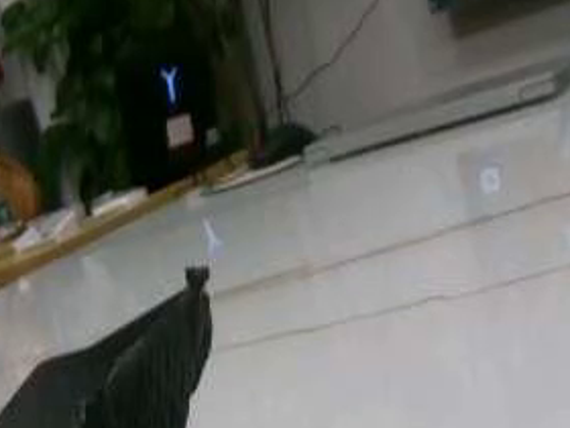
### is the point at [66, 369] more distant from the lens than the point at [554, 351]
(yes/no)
No

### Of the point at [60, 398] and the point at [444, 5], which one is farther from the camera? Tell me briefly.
the point at [444, 5]

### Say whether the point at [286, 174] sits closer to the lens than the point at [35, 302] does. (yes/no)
No

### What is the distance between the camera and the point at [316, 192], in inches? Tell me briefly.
Depth: 24.2 inches.

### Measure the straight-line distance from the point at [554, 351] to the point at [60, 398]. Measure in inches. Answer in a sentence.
They're about 5.8 inches apart.

